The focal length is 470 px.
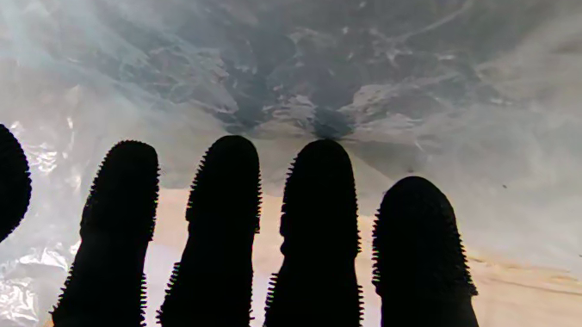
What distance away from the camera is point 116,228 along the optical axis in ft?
0.39

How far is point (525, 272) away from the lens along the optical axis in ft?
0.68

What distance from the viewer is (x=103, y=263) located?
4.54 inches

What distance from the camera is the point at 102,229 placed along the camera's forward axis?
11.9 cm

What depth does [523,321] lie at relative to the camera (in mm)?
301

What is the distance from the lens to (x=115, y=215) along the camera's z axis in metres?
0.12
